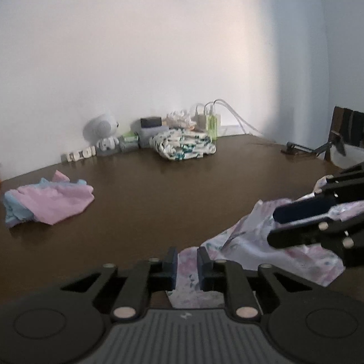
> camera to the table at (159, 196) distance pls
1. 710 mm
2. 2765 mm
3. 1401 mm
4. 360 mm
4. 360 mm
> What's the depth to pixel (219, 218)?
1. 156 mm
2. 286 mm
2. 286 mm
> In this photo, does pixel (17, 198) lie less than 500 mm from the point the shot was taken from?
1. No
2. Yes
2. Yes
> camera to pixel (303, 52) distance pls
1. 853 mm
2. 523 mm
1. 853 mm
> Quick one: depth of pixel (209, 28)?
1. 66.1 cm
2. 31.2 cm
1. 66.1 cm
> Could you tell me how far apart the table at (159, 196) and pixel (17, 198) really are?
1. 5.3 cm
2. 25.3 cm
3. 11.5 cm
2. 25.3 cm
